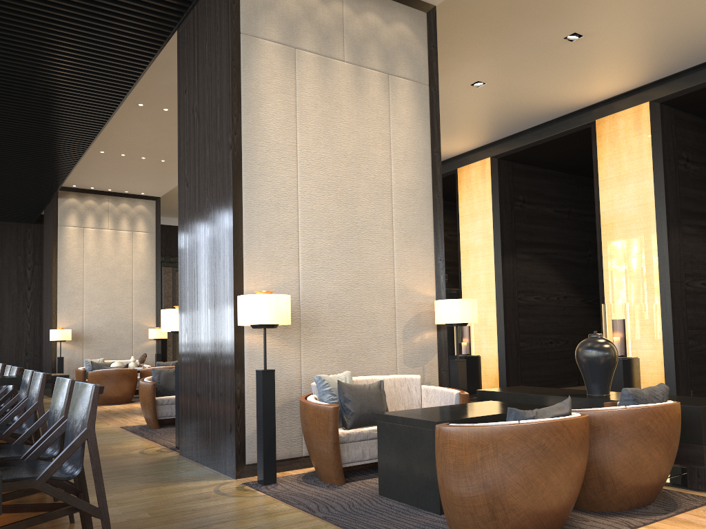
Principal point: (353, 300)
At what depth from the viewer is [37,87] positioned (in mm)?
6959

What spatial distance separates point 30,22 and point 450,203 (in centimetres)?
1001

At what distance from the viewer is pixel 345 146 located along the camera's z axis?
5203 millimetres

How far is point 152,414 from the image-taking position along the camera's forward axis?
712cm

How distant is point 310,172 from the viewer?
4.99 m

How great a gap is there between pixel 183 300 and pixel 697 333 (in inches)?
277

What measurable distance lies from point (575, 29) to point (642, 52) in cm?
118

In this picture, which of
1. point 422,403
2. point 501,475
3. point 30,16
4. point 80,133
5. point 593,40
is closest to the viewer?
point 501,475

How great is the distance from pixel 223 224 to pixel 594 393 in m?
3.12

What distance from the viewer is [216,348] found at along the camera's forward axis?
478 cm

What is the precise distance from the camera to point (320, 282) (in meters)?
4.97

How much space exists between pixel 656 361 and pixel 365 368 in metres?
5.09

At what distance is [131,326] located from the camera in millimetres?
12753

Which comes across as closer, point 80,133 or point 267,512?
point 267,512

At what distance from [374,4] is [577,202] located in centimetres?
780

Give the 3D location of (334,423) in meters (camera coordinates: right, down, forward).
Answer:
(-0.12, 0.84, 4.14)

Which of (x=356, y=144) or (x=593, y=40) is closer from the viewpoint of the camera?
(x=356, y=144)

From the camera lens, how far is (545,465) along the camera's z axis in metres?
2.79

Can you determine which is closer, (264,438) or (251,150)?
(264,438)

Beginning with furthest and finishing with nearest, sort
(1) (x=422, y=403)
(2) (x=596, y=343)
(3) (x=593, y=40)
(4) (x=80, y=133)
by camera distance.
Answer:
(4) (x=80, y=133), (3) (x=593, y=40), (1) (x=422, y=403), (2) (x=596, y=343)

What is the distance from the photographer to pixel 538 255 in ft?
36.9

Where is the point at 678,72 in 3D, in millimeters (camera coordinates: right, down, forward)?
(4258, -2989, 7995)

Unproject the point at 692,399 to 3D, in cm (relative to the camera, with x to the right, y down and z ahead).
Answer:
(237, 69, 426)
